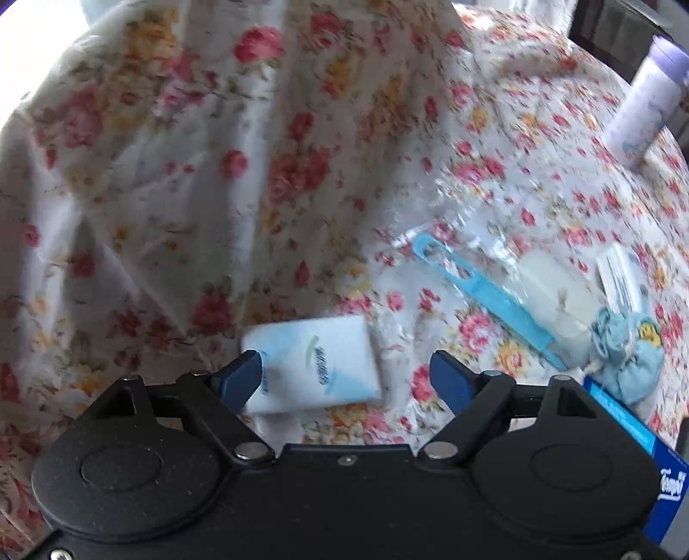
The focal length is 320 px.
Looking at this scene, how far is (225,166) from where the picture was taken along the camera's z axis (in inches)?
4.91

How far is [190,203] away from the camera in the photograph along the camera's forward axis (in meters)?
0.119

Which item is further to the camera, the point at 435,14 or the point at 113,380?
the point at 435,14

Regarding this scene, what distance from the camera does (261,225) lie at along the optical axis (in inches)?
5.71

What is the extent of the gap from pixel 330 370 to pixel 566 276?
0.155m

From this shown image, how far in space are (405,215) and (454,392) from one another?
0.491 feet

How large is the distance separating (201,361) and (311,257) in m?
0.094

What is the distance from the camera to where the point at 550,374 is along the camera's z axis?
6.89 inches

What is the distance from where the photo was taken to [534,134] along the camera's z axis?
0.897 ft

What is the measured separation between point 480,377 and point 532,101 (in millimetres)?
371

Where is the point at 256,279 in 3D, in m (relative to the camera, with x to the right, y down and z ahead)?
(-0.050, -0.001, 0.174)

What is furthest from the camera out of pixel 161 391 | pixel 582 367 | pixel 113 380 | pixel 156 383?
pixel 582 367

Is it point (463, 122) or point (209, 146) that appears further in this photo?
point (463, 122)

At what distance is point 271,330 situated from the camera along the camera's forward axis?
167mm

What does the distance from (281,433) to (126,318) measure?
111mm

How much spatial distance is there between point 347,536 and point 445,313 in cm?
17.7

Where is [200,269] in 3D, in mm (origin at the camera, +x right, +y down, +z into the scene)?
(-65, -5, 133)

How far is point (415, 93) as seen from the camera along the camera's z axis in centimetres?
23.7

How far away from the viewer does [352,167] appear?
0.692ft

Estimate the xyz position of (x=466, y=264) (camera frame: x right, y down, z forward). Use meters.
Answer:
(0.078, -0.011, 0.200)

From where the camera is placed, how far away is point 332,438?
17.3 centimetres

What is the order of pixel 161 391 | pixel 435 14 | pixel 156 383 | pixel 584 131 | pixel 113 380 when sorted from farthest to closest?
1. pixel 584 131
2. pixel 435 14
3. pixel 156 383
4. pixel 113 380
5. pixel 161 391

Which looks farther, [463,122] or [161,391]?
[463,122]
